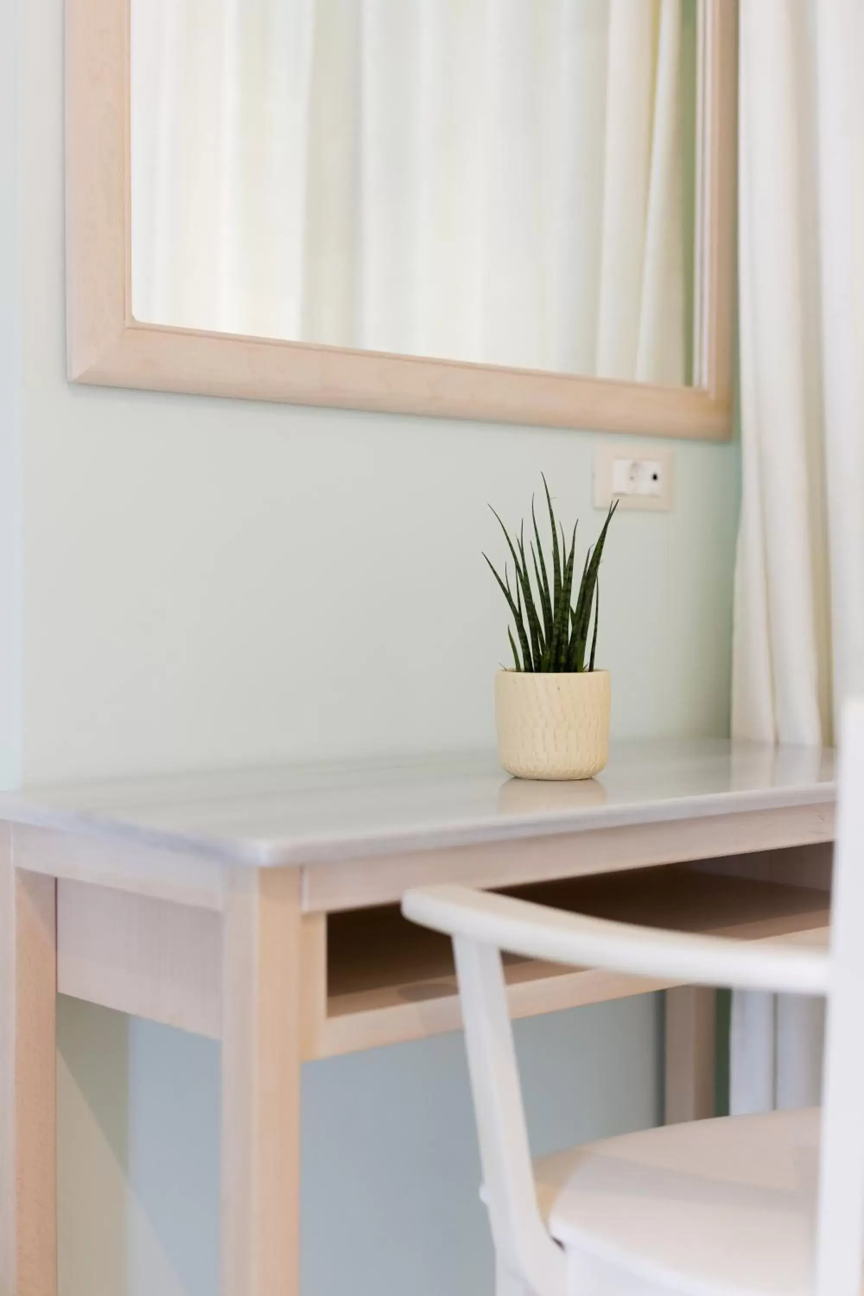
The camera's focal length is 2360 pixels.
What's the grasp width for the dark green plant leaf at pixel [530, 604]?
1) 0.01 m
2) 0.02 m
1)
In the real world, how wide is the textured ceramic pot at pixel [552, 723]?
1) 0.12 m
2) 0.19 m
1)
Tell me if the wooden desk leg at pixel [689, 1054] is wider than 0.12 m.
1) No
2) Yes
1)
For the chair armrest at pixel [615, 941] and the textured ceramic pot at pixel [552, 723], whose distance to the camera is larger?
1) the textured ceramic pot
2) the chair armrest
1)
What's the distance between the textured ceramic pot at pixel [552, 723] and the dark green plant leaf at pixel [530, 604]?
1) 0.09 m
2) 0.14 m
2)
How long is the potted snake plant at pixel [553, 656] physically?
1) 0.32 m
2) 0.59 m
1)
